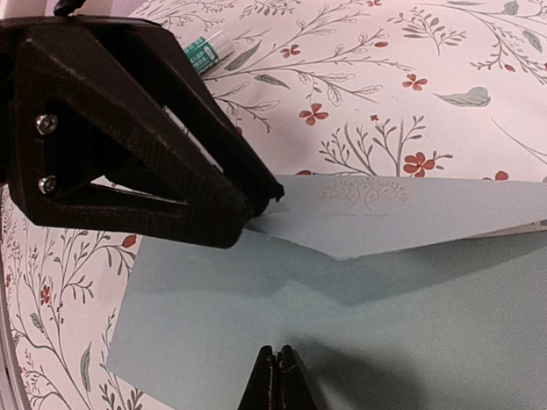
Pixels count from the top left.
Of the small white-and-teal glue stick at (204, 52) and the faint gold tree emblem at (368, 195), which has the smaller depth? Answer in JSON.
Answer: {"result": "faint gold tree emblem"}
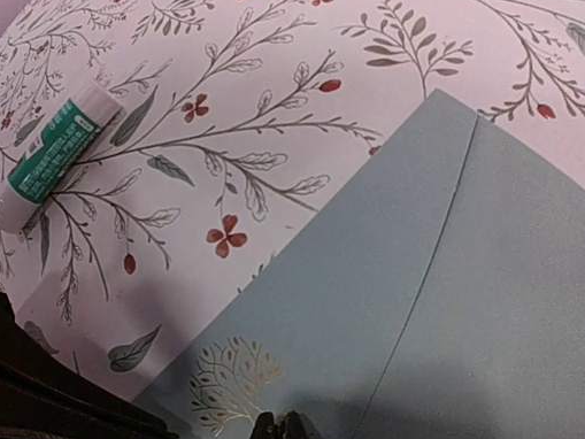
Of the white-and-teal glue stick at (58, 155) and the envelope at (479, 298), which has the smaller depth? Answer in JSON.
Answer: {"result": "envelope"}
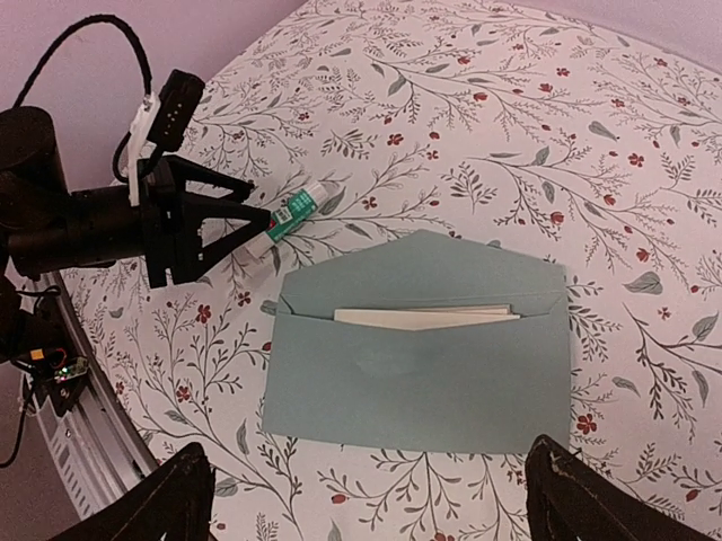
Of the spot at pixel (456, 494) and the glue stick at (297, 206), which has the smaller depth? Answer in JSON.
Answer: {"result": "spot at pixel (456, 494)"}
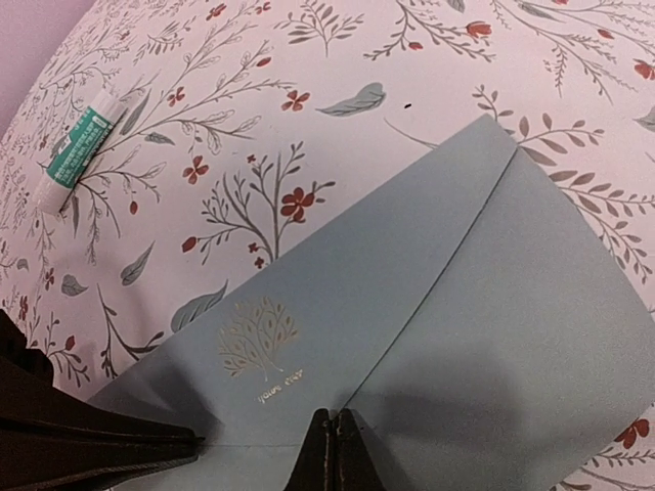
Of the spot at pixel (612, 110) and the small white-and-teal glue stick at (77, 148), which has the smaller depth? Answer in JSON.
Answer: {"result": "spot at pixel (612, 110)"}
